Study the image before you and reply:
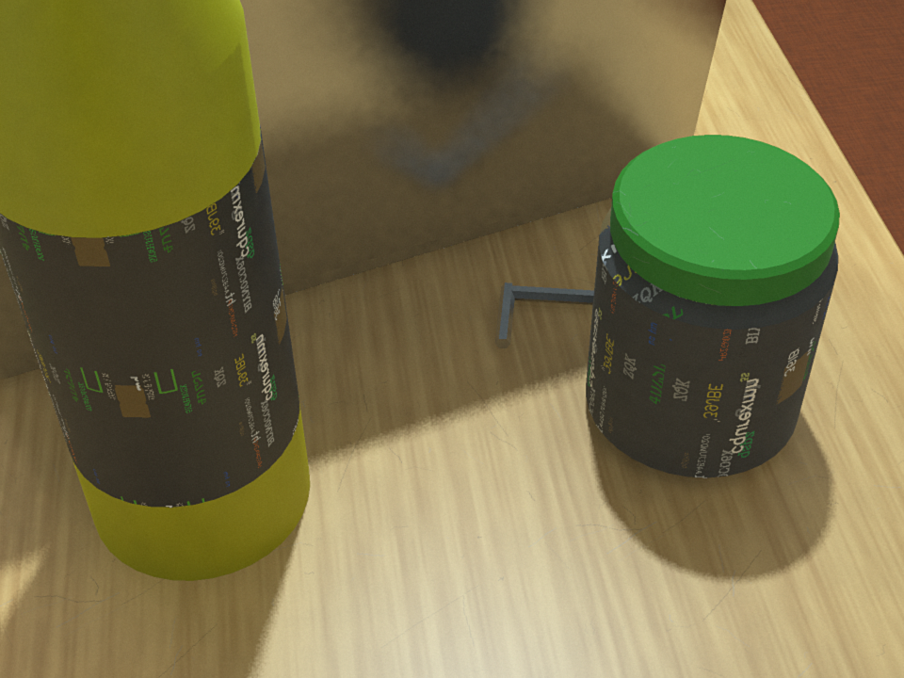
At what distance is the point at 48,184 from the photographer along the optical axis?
12.38 inches

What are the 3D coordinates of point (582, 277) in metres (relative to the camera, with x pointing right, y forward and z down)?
(0.053, 0.534, -0.025)

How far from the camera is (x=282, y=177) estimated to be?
47.6 cm

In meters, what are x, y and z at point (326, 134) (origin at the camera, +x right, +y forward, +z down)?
(-0.045, 0.469, -0.074)

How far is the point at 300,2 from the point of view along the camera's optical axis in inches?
16.56

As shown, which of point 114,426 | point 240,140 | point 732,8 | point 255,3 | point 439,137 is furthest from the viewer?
point 732,8

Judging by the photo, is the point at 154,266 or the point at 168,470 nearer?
the point at 154,266

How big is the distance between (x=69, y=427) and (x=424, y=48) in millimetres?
178

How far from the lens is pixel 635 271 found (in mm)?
409

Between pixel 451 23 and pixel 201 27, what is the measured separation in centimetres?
15.9

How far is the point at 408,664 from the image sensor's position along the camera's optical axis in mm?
409

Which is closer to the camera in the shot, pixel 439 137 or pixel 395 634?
pixel 395 634

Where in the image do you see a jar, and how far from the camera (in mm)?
(709, 303), 399 mm

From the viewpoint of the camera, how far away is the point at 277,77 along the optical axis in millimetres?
440

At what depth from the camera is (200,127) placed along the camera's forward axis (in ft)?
1.043

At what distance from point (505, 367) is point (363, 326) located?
0.197 ft

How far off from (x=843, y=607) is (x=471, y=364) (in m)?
0.162

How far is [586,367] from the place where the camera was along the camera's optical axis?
498mm
